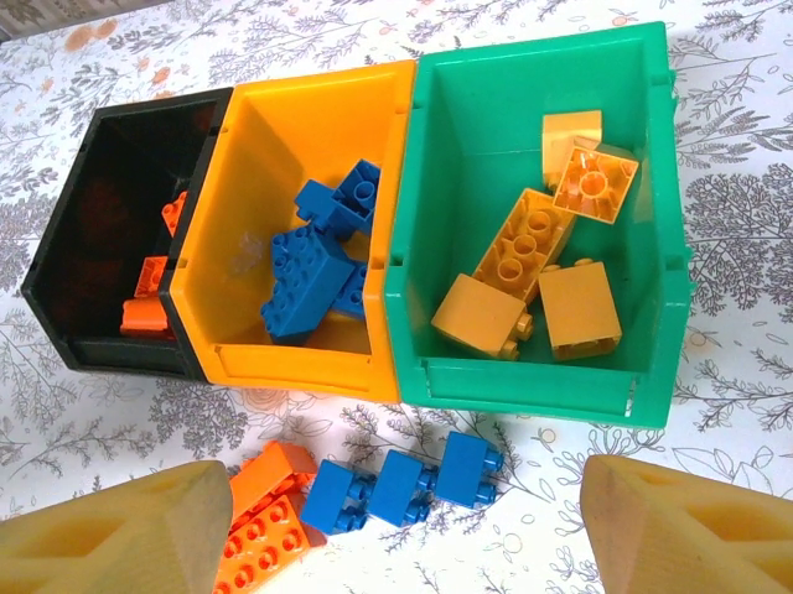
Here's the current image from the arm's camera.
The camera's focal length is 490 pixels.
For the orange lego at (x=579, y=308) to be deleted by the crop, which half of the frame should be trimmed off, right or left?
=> Right
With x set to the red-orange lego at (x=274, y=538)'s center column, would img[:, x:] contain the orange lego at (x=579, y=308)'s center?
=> Yes
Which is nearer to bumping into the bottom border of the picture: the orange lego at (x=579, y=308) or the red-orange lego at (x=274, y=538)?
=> The red-orange lego
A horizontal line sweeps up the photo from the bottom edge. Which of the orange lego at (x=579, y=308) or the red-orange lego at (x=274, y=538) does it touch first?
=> The red-orange lego
